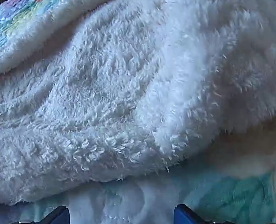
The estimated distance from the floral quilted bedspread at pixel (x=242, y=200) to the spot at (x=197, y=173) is 0.036 metres.
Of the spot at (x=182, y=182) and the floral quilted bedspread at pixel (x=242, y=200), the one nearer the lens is the floral quilted bedspread at pixel (x=242, y=200).
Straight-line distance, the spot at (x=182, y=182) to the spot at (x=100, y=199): 0.060 metres.
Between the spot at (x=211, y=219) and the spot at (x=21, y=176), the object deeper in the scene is the spot at (x=21, y=176).
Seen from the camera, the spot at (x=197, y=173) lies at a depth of 0.164 metres.
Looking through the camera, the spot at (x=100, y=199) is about 0.174 metres away.
